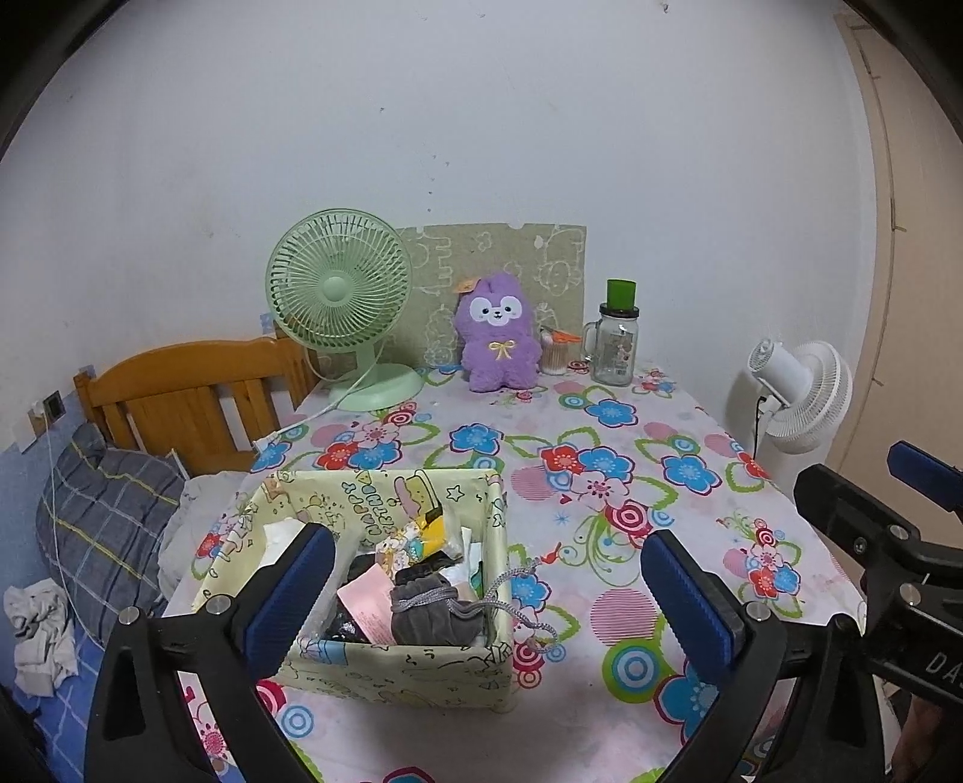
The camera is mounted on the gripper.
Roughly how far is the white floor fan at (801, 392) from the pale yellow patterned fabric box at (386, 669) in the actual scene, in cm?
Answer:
approximately 91.7 cm
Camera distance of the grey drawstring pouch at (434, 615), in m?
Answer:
approximately 0.199 m
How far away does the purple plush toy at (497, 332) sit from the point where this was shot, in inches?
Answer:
approximately 24.2 in
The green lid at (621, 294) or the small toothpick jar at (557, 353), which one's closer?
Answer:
the green lid
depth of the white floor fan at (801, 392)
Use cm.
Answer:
approximately 61.3 cm
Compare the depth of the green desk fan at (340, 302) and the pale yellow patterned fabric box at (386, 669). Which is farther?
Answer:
the green desk fan
